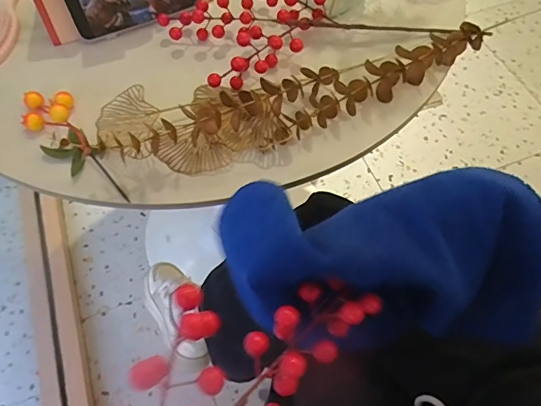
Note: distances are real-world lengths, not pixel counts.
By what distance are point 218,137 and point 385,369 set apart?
29.7cm

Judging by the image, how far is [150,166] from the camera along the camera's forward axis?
0.443m

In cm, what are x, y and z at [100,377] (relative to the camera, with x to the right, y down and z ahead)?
(-37.0, 38.0, 99.9)

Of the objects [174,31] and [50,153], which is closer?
[50,153]

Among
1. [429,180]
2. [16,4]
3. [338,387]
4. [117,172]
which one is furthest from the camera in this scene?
[16,4]

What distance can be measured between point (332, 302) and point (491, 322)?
0.148 metres

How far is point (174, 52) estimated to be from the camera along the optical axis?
0.528m

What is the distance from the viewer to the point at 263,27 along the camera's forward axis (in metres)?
0.547

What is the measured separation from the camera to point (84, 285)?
3.688 feet

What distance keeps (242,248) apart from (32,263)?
0.938 metres

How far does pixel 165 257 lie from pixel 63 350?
30.8 centimetres

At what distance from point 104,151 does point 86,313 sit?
76.6cm

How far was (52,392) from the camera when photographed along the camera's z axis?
962mm

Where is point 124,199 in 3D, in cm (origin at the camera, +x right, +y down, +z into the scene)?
(-13.5, -0.3, 42.3)

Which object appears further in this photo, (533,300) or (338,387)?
(338,387)

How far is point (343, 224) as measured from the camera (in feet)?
0.940

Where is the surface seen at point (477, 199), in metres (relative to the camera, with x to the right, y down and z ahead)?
(0.134, -0.002, 0.297)

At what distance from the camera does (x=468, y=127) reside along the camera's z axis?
1.338 metres

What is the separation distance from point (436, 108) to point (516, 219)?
1.153m

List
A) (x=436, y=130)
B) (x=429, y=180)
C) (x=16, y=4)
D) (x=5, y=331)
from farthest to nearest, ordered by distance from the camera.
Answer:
(x=436, y=130)
(x=5, y=331)
(x=16, y=4)
(x=429, y=180)

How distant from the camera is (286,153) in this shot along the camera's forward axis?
0.453 meters

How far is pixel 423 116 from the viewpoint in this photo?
4.514 feet

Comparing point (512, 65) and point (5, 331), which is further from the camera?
point (512, 65)
